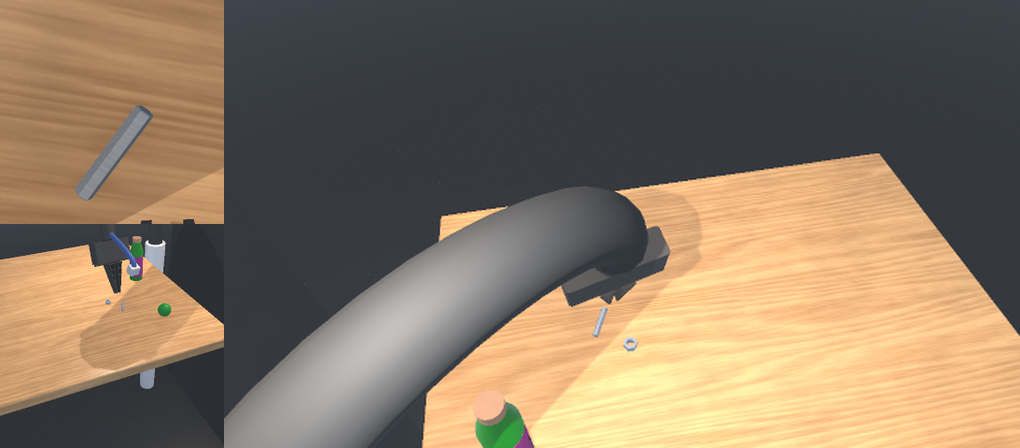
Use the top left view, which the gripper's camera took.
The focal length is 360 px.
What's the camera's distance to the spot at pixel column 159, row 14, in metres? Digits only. 0.138
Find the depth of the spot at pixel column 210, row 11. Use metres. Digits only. 0.136
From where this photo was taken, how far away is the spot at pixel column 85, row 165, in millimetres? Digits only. 159
